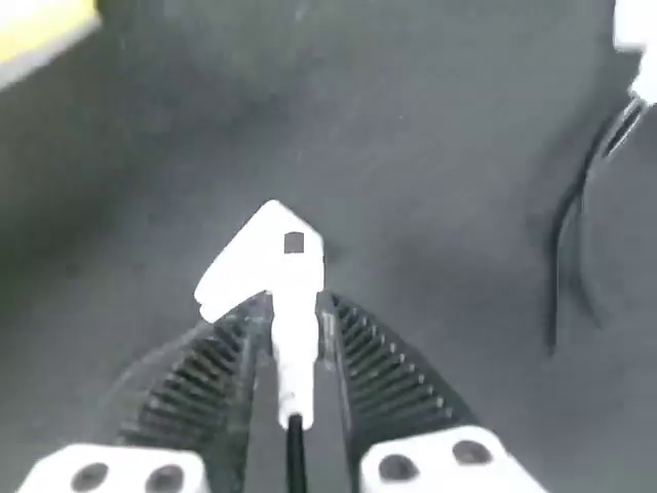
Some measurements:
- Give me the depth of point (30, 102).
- 176 mm
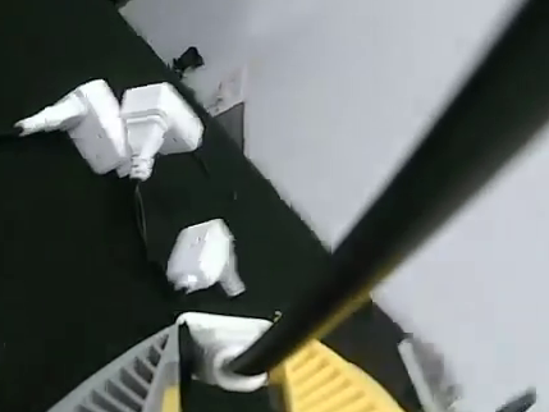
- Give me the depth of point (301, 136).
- 1169 mm
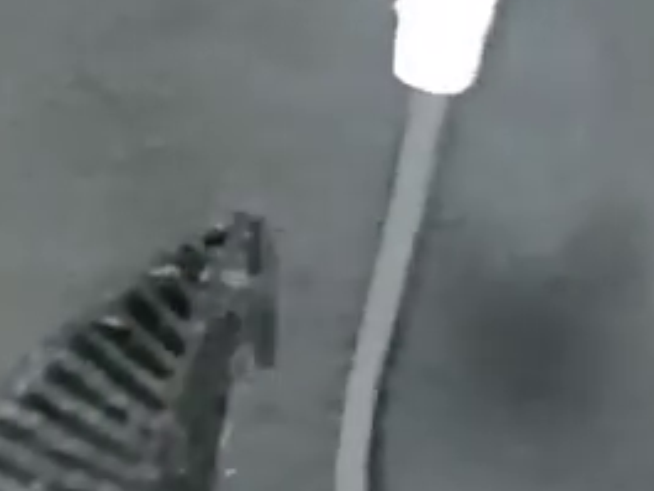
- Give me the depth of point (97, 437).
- 98 mm
